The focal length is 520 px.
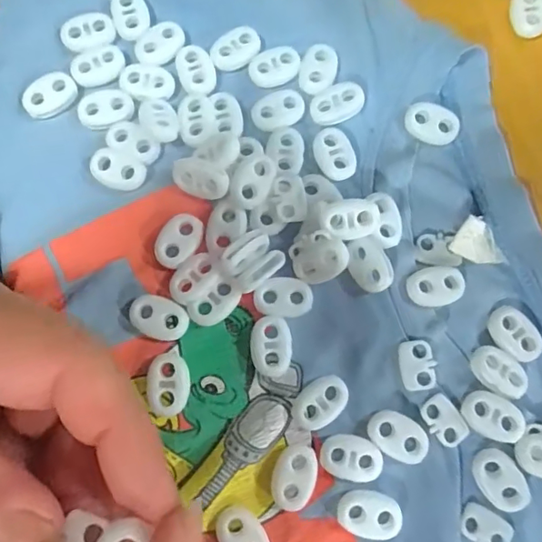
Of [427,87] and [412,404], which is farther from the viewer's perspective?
[427,87]

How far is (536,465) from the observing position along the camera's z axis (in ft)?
0.613

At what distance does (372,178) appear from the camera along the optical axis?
21.2cm

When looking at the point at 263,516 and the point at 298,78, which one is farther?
the point at 298,78

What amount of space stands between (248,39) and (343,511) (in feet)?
0.617

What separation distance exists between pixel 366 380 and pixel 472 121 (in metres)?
0.116

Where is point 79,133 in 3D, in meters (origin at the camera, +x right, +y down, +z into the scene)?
(-0.078, -0.056, 0.214)

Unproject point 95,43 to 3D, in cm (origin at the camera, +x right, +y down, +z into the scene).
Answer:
(-7.3, -9.4, 21.7)

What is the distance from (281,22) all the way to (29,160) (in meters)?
0.121

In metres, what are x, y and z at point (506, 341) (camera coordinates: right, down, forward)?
(0.089, 0.027, 0.198)

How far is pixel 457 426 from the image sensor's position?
0.628 feet

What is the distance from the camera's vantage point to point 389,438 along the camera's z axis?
190 mm

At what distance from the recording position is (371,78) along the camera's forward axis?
8.63 inches

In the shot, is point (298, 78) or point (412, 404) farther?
point (298, 78)

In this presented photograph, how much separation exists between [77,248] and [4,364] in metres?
0.096

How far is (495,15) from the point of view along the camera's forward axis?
0.762 ft

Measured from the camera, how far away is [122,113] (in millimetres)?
211

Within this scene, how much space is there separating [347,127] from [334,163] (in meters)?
0.017

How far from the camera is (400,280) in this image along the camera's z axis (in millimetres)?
203

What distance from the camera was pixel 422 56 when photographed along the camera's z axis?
21.9cm

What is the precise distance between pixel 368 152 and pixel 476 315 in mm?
78
